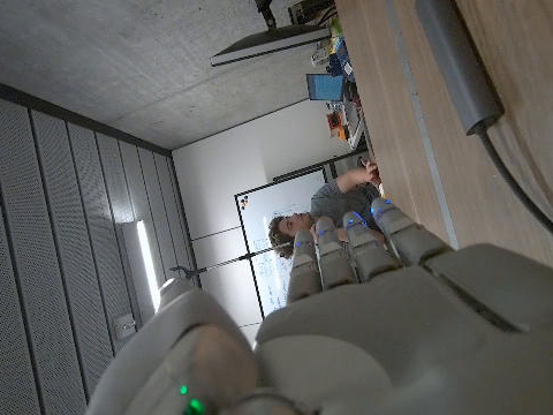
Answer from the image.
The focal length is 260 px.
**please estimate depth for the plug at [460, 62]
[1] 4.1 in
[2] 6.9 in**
2

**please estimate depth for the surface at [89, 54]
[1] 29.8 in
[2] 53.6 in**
2

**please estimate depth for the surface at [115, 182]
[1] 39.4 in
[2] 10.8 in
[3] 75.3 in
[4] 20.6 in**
3

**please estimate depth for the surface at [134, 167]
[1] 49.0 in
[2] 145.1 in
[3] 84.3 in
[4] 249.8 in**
3

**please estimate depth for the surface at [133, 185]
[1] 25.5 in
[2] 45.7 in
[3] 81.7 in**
3

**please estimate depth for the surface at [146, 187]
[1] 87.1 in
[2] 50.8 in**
1

